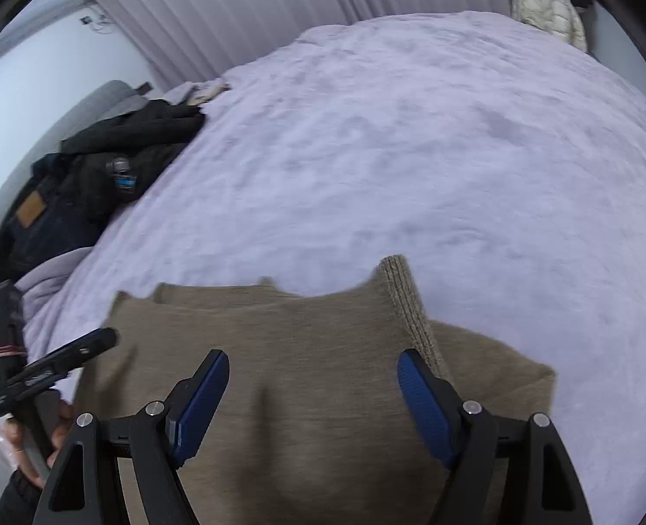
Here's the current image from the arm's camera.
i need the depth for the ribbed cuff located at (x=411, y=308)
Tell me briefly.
Maybe 5.0 inches.

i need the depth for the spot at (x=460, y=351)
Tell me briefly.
Maybe 4.2 inches.

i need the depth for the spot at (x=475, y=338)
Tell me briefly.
Maybe 4.2 inches.

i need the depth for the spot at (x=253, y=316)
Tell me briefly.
Maybe 6.7 inches.

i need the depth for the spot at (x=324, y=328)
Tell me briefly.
Maybe 5.8 inches.

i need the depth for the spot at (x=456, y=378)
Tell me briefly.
Maybe 4.0 inches.

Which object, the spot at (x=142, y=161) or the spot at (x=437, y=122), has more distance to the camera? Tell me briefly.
It's the spot at (x=142, y=161).

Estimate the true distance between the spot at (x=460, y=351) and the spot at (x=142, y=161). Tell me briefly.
Around 23.3 inches.

